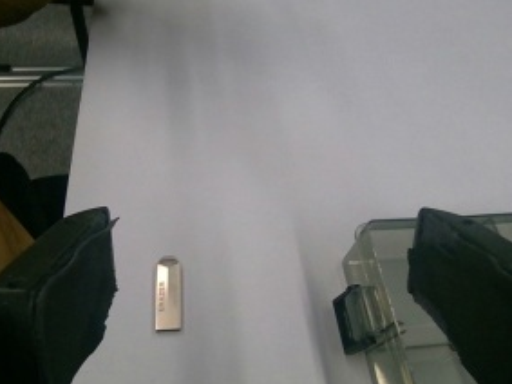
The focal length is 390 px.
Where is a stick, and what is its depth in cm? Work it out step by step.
Pixel: (169, 294)
Opposite edges: (168, 256), (168, 330)
Size in the image = 330 - 256 = 74 px
True size ≈ 3.8 cm
Depth = focal length × true size / size in the image = 390 × 3.8 / 74 = 20.0 cm
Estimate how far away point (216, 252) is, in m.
0.21
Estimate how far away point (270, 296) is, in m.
0.20
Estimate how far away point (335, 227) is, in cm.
22.5
